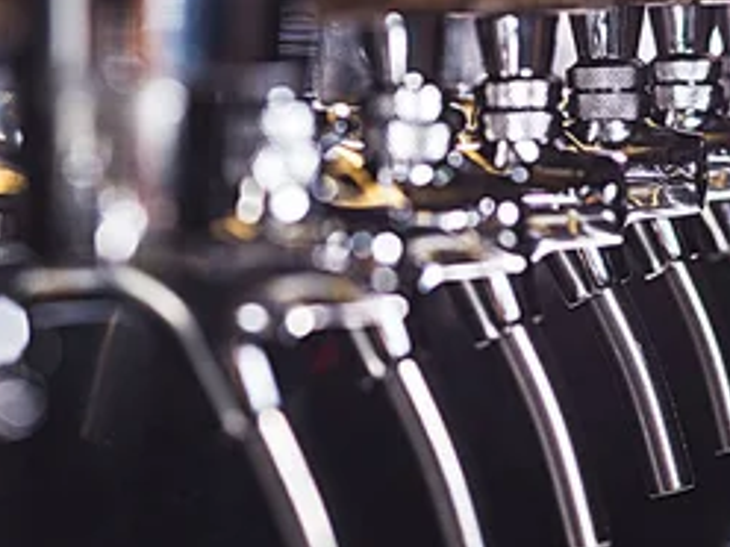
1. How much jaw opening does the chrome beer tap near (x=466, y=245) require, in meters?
0.04 m
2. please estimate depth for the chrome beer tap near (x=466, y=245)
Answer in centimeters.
117 cm
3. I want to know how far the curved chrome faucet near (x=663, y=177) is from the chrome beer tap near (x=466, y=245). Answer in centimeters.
13 cm
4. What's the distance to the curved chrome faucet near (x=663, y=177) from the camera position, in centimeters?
129 cm
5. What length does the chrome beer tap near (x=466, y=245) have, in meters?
0.15 m
